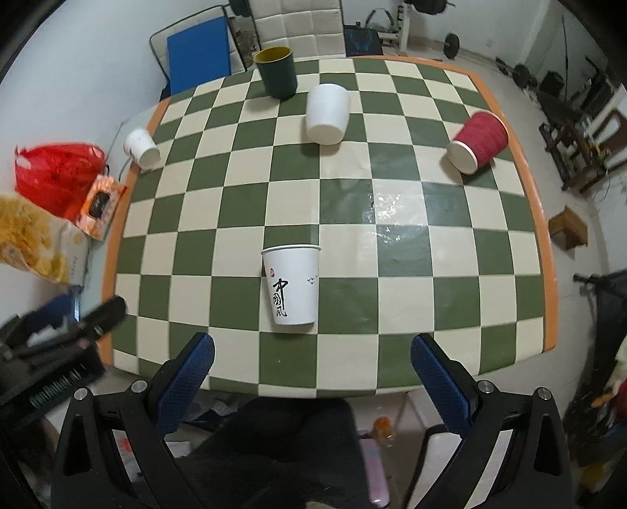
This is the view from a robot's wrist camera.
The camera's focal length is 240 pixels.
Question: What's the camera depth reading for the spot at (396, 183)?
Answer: The spot at (396, 183) sits about 0.295 meters away.

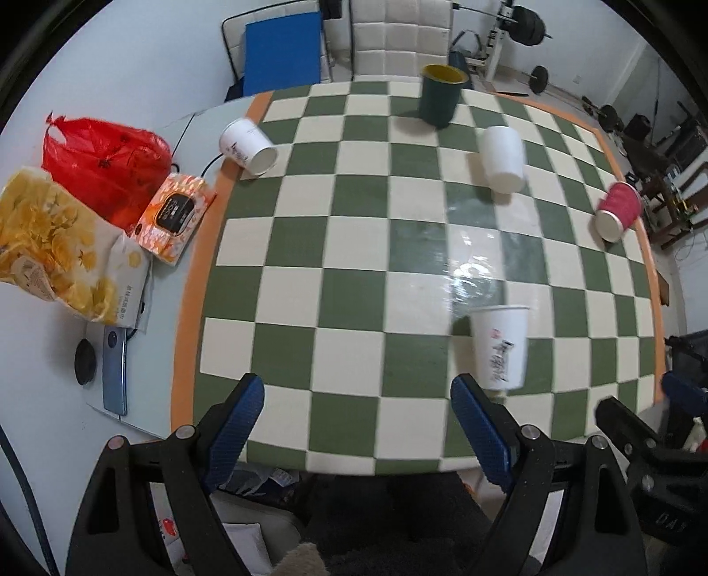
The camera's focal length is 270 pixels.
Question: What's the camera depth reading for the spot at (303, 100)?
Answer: The spot at (303, 100) sits about 0.422 meters away.

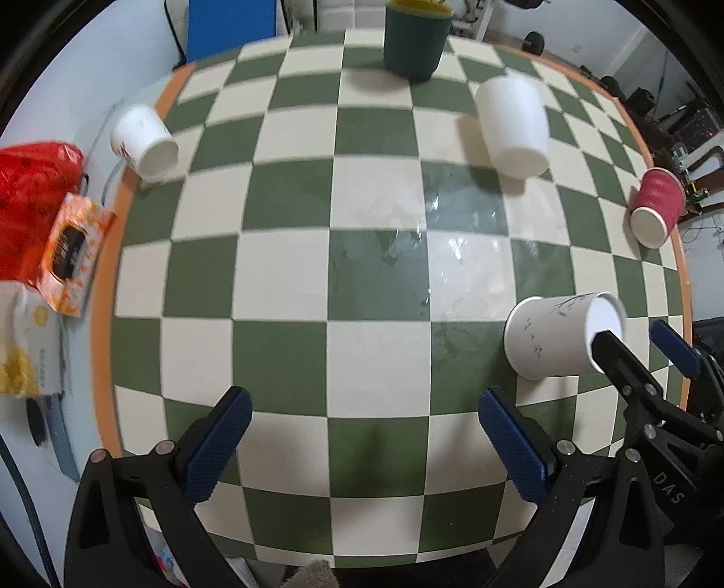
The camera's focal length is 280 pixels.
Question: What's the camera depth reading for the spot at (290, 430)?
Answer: The spot at (290, 430) sits about 0.202 meters away.

